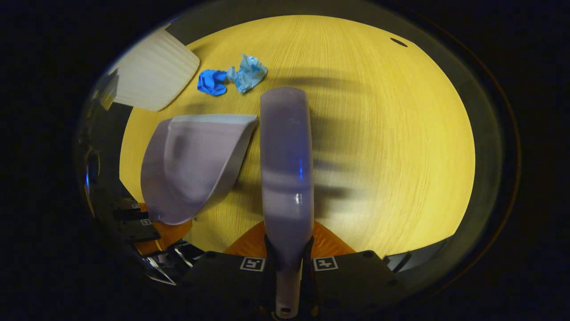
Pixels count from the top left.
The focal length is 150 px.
please estimate depth for the broom located at (287, 165)
A: 52 millimetres
B: 88 millimetres
=> B
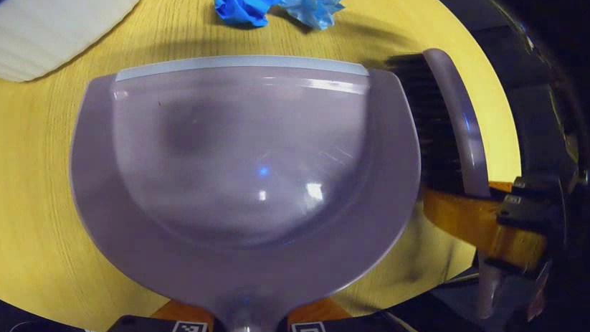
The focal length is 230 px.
please estimate depth for the surface at (266, 118)
A: 169 millimetres
B: 78 millimetres
=> A
